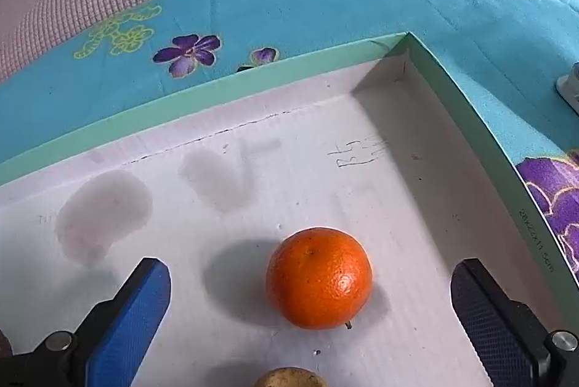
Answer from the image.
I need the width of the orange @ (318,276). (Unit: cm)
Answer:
It's about 3.5 cm across.
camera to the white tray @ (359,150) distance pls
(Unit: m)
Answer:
It's 0.175 m away.
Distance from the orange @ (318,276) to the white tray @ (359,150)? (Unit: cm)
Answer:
approx 7.6 cm
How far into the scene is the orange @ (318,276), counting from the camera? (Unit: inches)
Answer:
It's about 4.5 in away.
